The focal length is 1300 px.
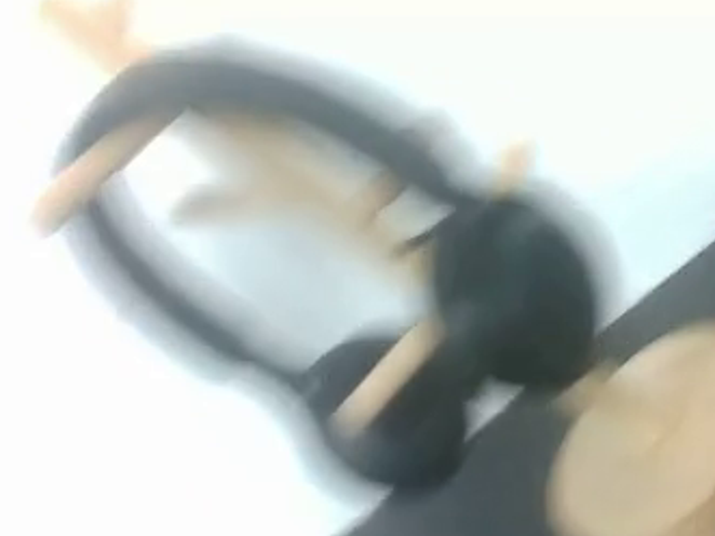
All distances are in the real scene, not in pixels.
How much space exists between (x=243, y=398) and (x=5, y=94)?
0.207 m

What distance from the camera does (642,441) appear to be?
558 millimetres

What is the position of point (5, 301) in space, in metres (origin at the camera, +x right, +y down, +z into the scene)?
(-0.187, 0.018, 0.714)

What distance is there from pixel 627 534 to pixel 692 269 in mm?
171

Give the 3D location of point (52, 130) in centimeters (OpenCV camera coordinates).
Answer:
(-15.2, -6.8, 67.1)

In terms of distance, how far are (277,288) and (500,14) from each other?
7.43 inches

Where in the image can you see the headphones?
(519, 295)

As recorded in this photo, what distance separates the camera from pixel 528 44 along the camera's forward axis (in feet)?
2.120

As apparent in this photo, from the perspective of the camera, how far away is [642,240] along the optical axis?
27.08 inches

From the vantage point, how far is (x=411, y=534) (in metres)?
0.688

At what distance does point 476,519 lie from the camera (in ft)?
2.121

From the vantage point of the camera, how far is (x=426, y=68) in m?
0.652

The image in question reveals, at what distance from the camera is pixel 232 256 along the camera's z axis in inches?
27.58

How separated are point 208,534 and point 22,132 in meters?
0.263

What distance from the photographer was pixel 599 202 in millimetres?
679
